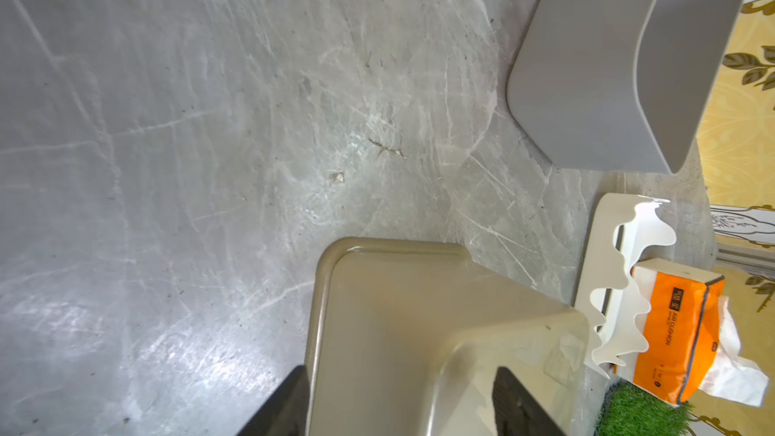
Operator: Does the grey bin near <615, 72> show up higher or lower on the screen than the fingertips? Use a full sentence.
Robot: The grey bin near <615, 72> is higher in the image.
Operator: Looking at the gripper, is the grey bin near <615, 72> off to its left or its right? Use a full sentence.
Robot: In the photo, the grey bin near <615, 72> is found to the right of the gripper.
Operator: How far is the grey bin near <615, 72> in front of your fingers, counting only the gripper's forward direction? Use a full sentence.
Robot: Projected onto the approach axis, the distance from the fingertips to the grey bin near <615, 72> comes to 11.5 cm.
